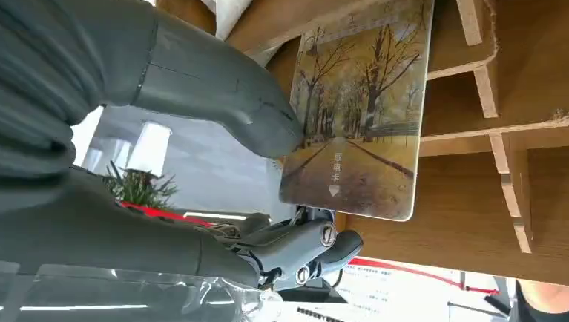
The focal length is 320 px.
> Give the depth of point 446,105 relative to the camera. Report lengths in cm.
Around 12.3cm
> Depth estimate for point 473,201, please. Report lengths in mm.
Around 169mm
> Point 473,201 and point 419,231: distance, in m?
Around 0.033m
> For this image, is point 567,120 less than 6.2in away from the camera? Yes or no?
Yes
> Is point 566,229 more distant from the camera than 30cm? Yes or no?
No
